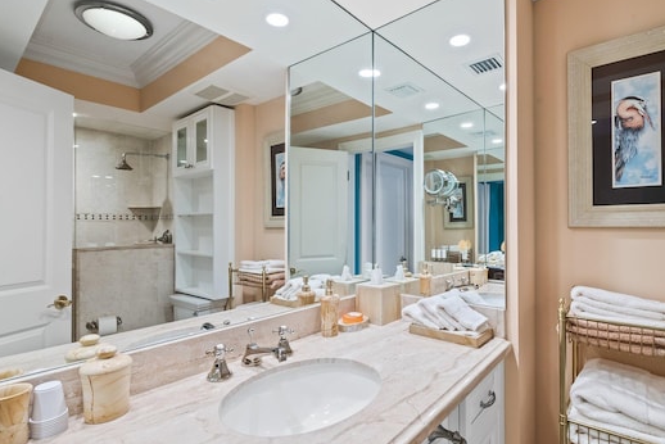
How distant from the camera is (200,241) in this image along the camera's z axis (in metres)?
1.13

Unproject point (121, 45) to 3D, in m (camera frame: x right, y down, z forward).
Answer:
(-0.56, -0.48, 0.98)

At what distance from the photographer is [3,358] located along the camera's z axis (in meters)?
0.85

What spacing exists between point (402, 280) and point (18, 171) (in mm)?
1502

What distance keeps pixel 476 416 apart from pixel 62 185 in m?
1.39

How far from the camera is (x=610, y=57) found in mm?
1270

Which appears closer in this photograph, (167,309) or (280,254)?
(167,309)

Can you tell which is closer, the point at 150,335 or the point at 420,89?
the point at 150,335

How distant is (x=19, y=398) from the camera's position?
765 millimetres

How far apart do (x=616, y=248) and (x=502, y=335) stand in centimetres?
57

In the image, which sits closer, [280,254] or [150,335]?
[150,335]

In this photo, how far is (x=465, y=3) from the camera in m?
1.46

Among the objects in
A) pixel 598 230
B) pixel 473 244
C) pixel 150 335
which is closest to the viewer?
pixel 150 335

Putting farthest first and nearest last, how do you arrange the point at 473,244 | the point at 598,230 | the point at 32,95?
the point at 473,244 > the point at 598,230 > the point at 32,95

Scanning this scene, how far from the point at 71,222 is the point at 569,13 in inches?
76.8

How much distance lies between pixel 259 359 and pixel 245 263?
34 centimetres

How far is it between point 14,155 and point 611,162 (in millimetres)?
1879

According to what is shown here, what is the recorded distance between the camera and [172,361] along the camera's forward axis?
1065mm

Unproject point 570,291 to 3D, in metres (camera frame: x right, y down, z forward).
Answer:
(0.99, 0.29, 1.33)

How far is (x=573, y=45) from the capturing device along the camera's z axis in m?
1.38

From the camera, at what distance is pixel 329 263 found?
1768 mm

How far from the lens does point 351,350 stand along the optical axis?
1290mm

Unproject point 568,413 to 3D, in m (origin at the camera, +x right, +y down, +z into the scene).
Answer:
(0.83, 0.67, 1.11)
